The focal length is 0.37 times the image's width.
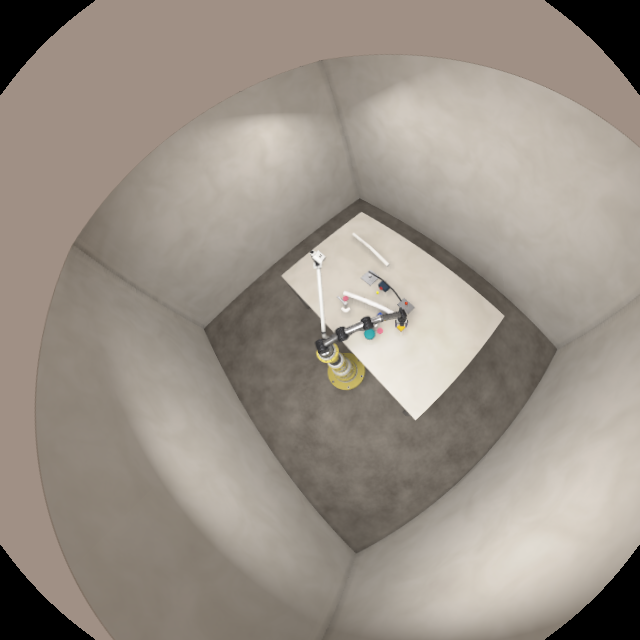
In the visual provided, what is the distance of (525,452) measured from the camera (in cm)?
115.9

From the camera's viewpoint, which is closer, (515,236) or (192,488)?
(192,488)

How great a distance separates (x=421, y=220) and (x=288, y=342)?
7.955 feet

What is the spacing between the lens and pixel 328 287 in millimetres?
2234

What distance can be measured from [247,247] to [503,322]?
3.450 meters

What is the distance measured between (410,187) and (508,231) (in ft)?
4.374

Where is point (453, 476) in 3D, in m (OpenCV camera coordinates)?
(1.387, 1.626, 1.791)

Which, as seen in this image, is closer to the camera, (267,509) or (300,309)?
(267,509)

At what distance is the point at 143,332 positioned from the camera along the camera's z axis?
191.6 cm

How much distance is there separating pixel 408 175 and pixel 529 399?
9.769 ft

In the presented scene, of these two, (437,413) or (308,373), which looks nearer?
(437,413)

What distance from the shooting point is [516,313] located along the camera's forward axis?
220.5 cm

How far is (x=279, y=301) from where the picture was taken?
3234 millimetres

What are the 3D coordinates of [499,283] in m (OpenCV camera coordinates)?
(2.212, -0.450, 2.292)

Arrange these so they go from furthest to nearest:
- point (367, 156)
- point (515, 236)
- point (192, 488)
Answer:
point (367, 156) > point (515, 236) > point (192, 488)

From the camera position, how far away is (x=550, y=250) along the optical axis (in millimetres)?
1347

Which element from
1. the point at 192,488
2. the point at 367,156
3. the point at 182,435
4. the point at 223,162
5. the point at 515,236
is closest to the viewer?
the point at 192,488

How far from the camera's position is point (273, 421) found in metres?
2.590

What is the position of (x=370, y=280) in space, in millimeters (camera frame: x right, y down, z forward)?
(468, -366, 2126)

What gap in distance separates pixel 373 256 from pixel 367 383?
4.408 feet

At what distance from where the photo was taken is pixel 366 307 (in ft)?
6.700

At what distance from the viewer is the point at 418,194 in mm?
2468

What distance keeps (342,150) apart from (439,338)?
2831mm
